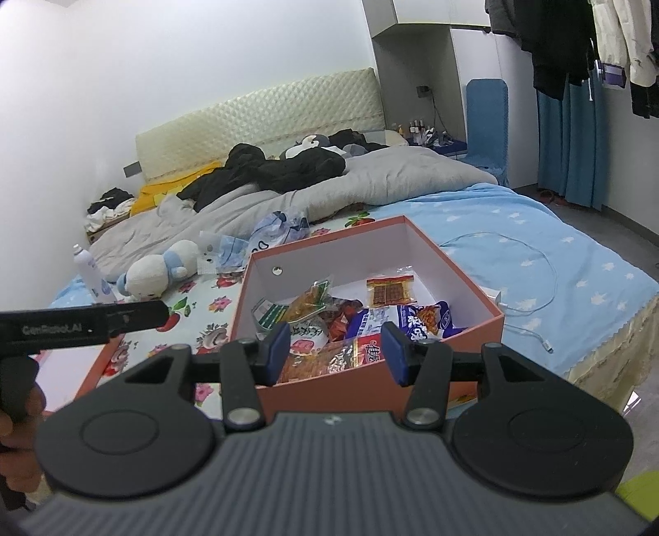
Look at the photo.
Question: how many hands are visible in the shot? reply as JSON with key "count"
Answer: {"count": 1}

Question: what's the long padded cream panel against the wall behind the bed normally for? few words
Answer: leaning back against in bed

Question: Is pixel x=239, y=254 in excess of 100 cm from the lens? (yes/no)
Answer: no

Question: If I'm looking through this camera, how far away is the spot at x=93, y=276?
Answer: about 60 cm

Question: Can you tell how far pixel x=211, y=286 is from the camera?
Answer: about 72 cm

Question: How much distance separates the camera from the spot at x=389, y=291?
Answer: about 56 cm

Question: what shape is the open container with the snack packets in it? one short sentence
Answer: It's a rectangular box with an open top.

